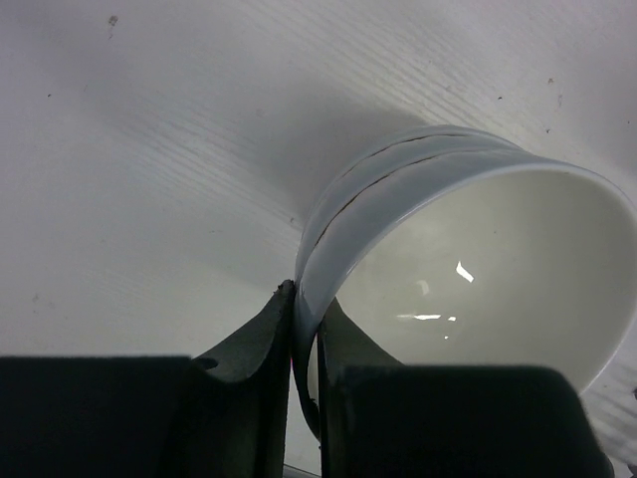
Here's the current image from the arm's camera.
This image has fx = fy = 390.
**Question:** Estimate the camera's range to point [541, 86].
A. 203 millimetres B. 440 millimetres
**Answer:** A.

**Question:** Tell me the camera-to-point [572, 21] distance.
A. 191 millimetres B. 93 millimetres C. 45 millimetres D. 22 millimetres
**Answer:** A.

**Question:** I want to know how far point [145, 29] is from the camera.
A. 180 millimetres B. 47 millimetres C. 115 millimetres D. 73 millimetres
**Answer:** A.

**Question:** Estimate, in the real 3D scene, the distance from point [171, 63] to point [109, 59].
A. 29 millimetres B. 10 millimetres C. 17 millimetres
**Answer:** A.

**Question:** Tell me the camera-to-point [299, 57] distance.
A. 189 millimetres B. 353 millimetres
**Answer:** A.

